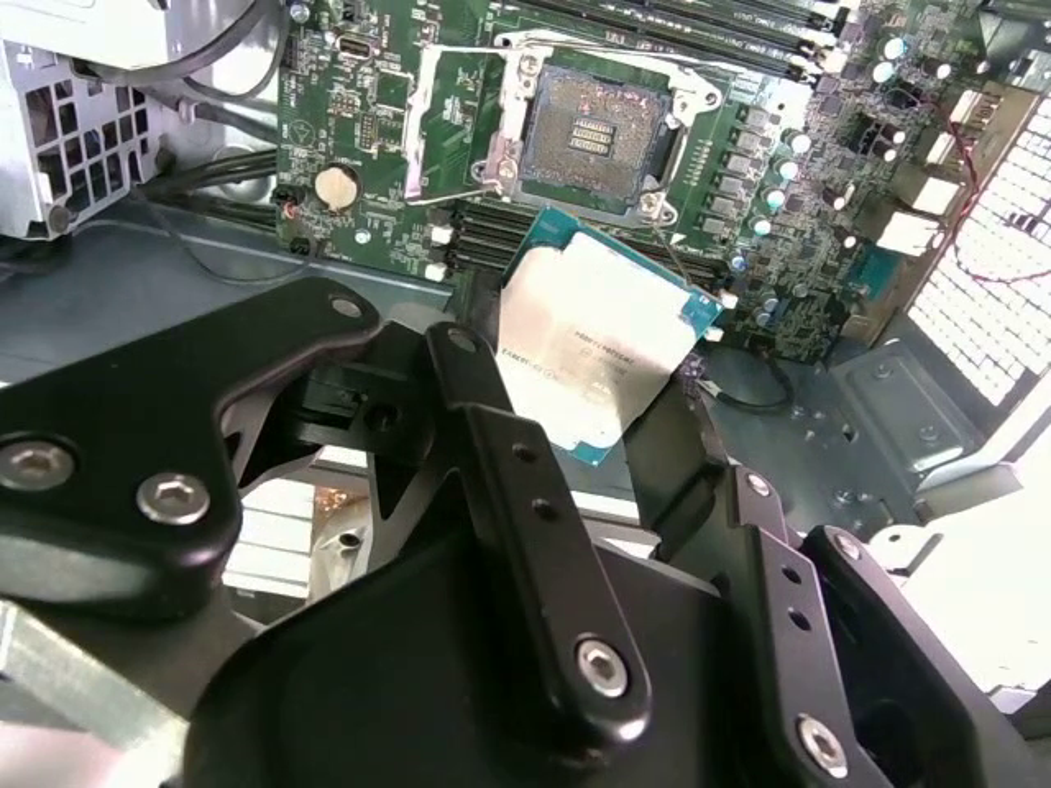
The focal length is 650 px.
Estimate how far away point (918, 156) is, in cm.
29.1
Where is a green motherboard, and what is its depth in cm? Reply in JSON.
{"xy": [731, 138], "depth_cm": 29.7}
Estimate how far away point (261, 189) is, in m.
0.34
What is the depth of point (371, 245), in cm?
33.3
